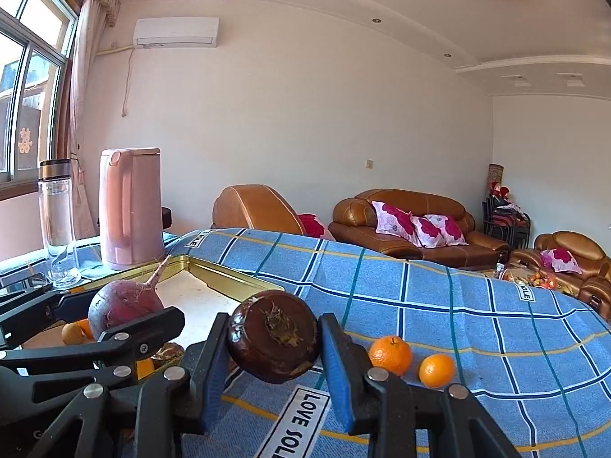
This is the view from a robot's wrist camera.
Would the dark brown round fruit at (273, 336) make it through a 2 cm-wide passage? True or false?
False.
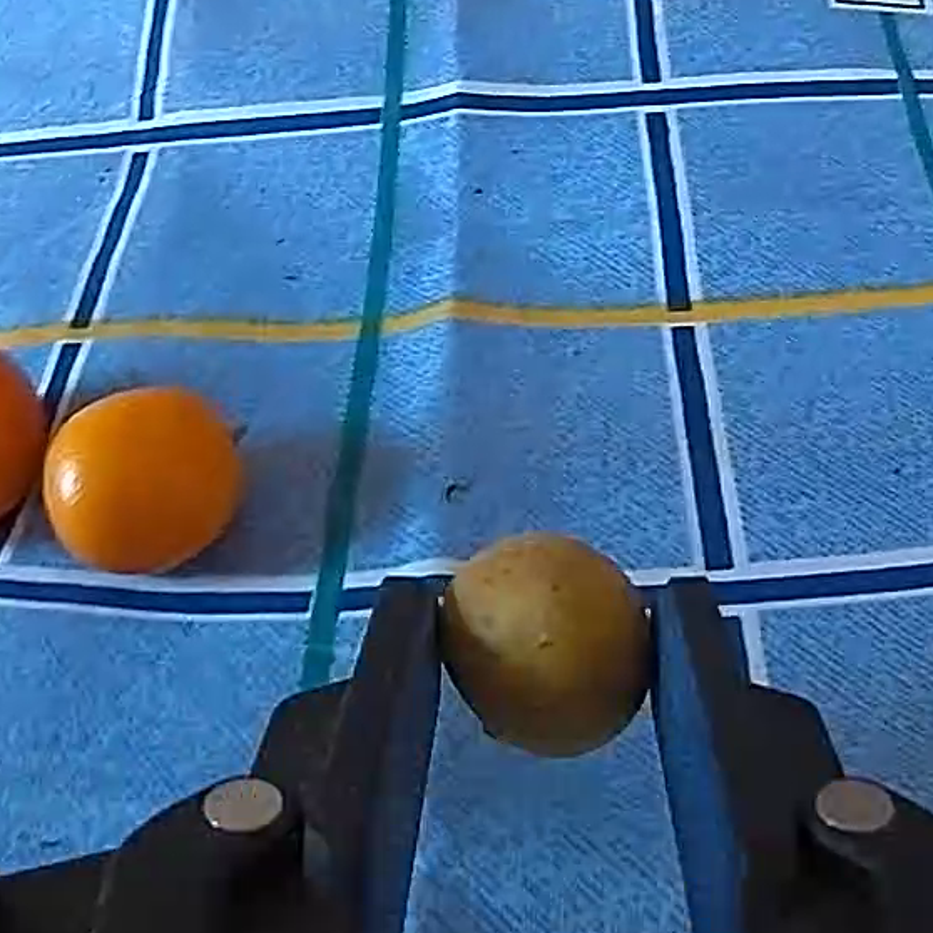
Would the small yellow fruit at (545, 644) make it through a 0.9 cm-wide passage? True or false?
False.
